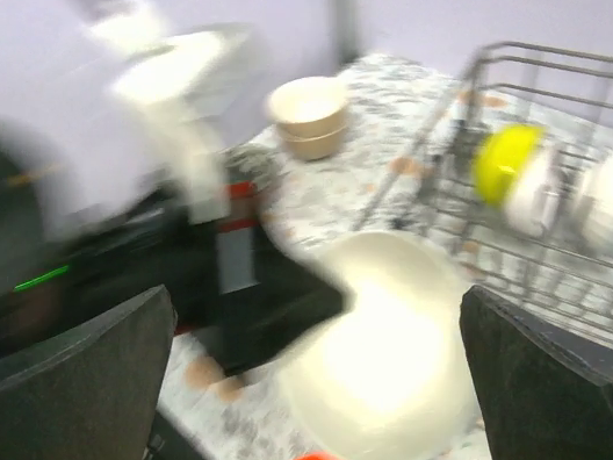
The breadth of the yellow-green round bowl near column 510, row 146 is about 5 cm.
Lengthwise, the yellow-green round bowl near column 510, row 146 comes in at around 9 cm.
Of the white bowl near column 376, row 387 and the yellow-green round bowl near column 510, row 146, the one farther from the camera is the yellow-green round bowl.
